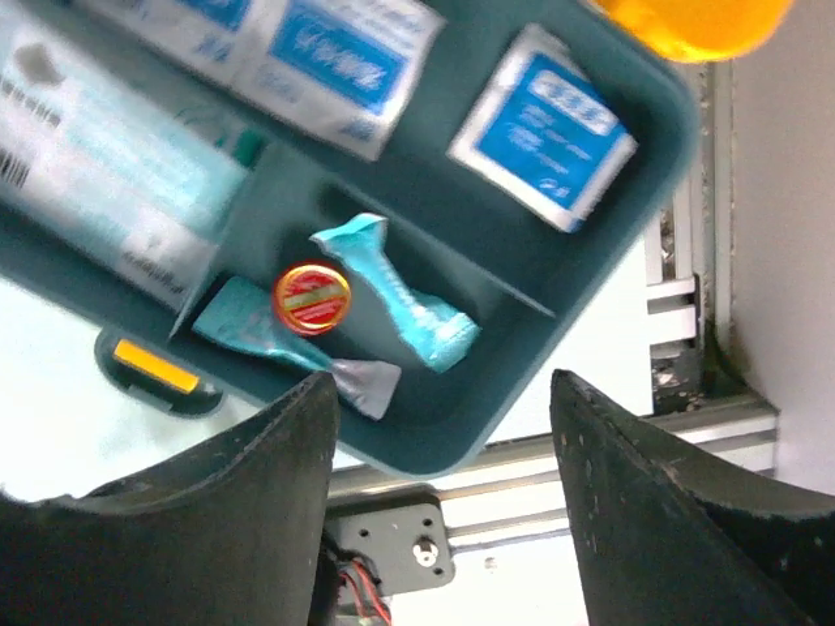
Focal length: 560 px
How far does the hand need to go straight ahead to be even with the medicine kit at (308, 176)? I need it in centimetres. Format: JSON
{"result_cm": 6.5}
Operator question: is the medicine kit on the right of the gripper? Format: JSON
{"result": false}
